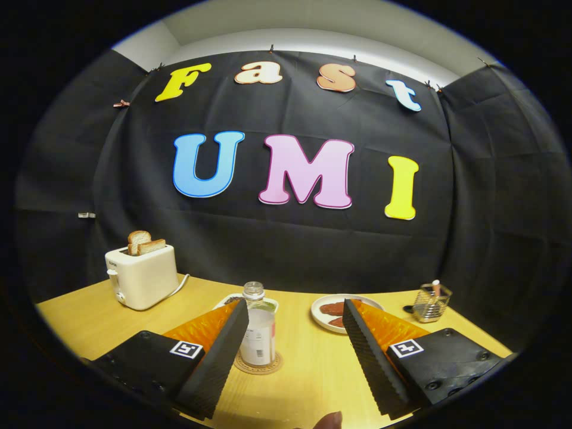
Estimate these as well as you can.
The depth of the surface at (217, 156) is 72 cm.
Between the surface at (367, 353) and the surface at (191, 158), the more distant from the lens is the surface at (191, 158).
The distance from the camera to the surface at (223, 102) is 72 cm.
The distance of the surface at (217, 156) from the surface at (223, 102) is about 32 cm.
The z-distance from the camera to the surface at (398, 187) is 70 cm.
